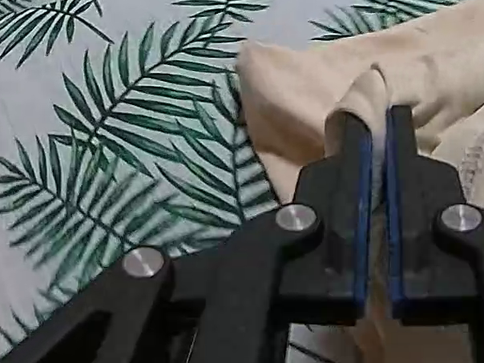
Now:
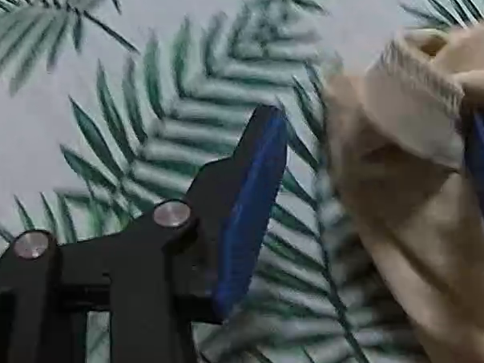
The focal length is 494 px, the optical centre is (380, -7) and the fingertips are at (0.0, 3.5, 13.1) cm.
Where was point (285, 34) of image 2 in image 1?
[221, 36]
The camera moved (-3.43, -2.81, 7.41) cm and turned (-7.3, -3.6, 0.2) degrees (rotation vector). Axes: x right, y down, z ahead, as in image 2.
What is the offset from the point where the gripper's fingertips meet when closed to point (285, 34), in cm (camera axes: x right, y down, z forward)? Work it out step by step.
Match in image 1: (221, 36)
Lens distortion: small
Without the rotation = (221, 36) rotated by (7.3, 3.6, -0.2) degrees = (255, -27)
Parallax in y = -27 − 34 = -61 px
Pixels from centre = -27 − (-7) = -20 px
Depth = (focal length × move down − pixels from centre × move ahead) / parallax = (494 × (-2.81) − (-20) × 7.41) / (-61) = (-1388.14 − (-148.2)) / (-61) = -1239.94 / (-61) = 20.3 cm
Right of the camera = (x − centre x) × depth / focal length = (285 − 380) × 20.3 / 494 = -3.9 cm
Down from the camera = (y − centre y) × depth / focal length = (34 − (-7)) × 20.3 / 494 = 1.7 cm
From the fingertips = (right, down, depth) − fingertips = (-3.9, 1.7, 20.3) − (0.0, 3.5, 13.1) = (-3.9, -1.8, 7.2) cm
Between the fingers? no
